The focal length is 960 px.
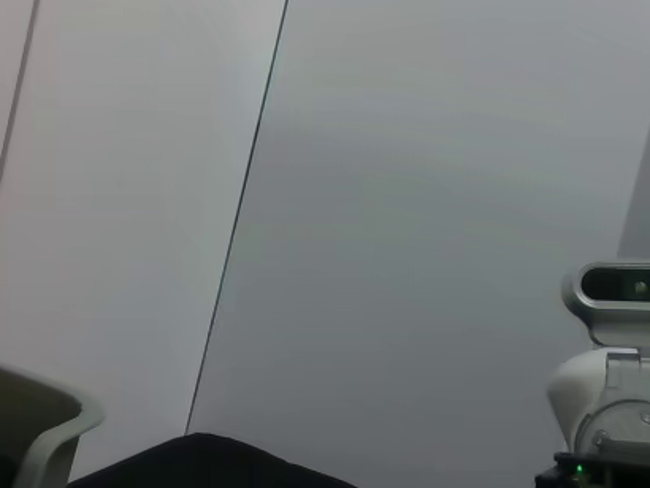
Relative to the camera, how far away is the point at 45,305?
729 millimetres

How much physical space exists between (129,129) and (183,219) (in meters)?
0.134

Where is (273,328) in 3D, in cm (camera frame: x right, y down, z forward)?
(-5.3, 8.7, 99.3)

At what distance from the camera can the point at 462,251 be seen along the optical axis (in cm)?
97.1

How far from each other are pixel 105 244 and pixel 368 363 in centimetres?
32.1

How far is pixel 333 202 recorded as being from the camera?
980mm

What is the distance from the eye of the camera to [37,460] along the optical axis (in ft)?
1.187

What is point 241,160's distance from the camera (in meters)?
0.985

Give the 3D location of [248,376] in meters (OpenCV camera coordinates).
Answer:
(-0.079, 0.137, 0.998)

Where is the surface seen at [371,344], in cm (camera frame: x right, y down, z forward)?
(4.8, 10.3, 98.5)

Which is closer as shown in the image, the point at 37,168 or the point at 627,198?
the point at 37,168

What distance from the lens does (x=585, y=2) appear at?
950 mm

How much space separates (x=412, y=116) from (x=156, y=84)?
10.98 inches

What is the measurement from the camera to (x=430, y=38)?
0.963 metres

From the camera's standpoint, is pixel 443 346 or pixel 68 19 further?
pixel 443 346

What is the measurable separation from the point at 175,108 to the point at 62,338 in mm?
223

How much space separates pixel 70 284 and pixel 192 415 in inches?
11.66

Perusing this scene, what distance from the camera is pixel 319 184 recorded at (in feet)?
3.217

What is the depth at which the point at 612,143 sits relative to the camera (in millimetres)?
959

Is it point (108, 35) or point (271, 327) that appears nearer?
point (108, 35)

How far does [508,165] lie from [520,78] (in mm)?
87
